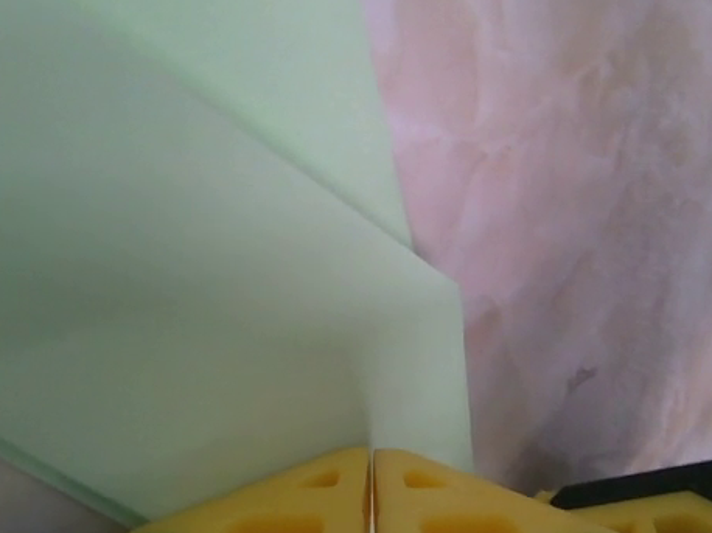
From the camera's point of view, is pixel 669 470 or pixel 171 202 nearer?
pixel 171 202

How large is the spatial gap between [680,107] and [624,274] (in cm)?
4.9

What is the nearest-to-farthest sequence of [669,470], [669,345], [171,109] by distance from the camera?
[171,109] < [669,470] < [669,345]

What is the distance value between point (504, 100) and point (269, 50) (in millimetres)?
50

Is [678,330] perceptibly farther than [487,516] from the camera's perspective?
Yes

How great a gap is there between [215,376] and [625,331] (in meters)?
0.124

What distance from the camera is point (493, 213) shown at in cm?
11.1

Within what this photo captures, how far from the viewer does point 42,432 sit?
0.063m

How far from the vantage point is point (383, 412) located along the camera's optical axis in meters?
0.098

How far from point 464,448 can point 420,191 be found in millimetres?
52

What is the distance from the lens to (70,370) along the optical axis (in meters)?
0.064

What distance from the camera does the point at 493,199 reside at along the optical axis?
0.111m

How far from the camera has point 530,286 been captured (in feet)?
0.408

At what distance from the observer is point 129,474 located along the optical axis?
0.231 feet

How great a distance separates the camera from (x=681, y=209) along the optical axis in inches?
6.89

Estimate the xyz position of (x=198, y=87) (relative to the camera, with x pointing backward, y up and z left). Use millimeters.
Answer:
(-69, 20, 18)

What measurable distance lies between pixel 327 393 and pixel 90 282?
0.125 feet

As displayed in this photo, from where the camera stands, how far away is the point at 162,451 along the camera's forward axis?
7.2 cm

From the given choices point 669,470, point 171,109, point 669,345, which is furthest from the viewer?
point 669,345

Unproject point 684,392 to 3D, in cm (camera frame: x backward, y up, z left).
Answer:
(-20.4, -4.3, -11.1)

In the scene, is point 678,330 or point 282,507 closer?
point 282,507

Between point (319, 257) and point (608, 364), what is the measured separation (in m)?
0.105

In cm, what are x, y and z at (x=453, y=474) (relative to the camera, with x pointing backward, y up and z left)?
(-8.1, -2.7, -1.3)
